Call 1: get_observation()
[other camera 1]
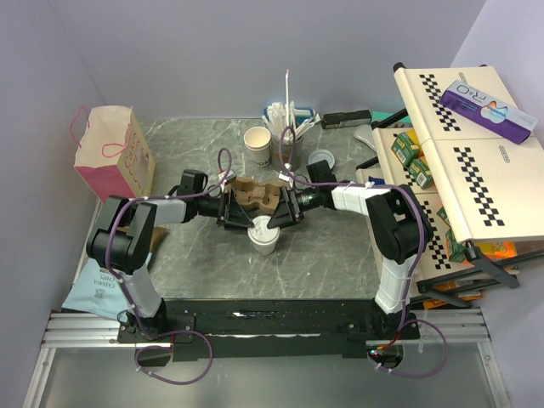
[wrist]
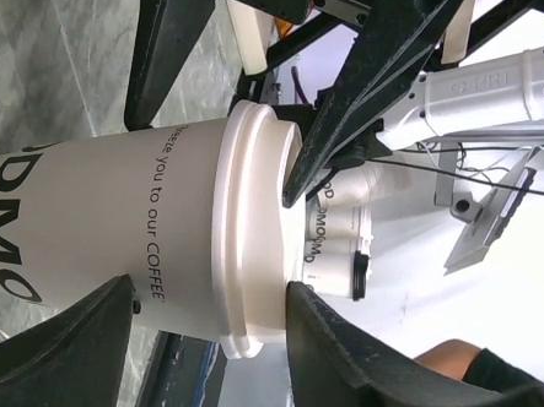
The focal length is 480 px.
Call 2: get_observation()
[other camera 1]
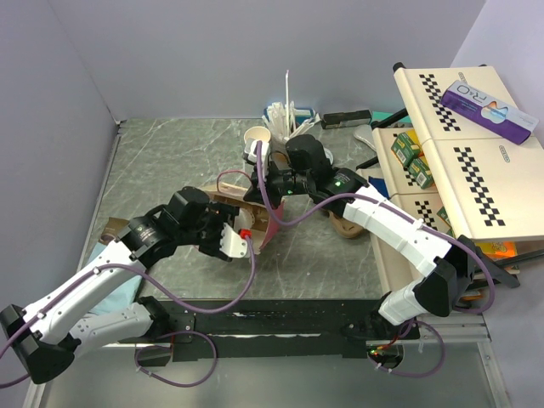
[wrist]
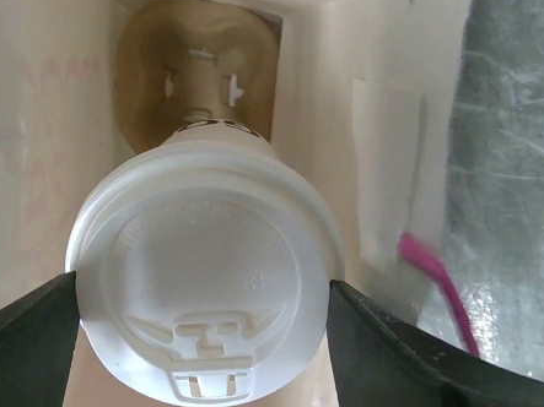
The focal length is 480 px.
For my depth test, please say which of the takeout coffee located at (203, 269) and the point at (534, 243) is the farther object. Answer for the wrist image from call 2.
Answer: point at (534, 243)
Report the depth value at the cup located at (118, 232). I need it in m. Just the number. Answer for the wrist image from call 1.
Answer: 0.144
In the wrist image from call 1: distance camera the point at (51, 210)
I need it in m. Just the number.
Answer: 0.154
